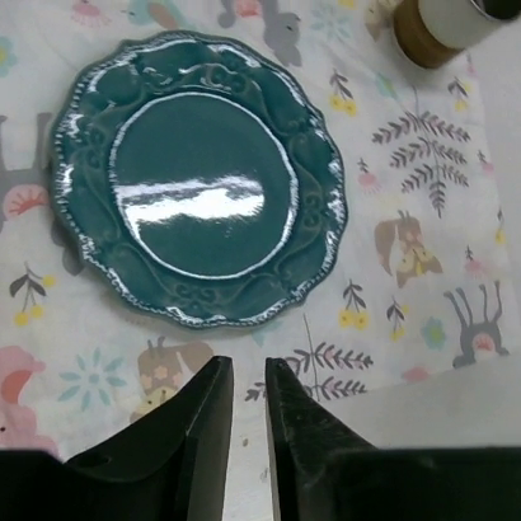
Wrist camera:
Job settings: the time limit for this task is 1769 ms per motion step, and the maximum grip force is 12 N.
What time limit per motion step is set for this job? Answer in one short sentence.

The time limit is 1769 ms per motion step.

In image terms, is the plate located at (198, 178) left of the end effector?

yes

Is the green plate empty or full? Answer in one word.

Empty

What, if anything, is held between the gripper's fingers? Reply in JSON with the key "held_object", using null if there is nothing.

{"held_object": null}

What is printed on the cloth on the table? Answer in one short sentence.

The pale cloth is printed with cartoon animals, leafy sprigs and small flowers.

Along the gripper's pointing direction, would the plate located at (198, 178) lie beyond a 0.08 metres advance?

yes

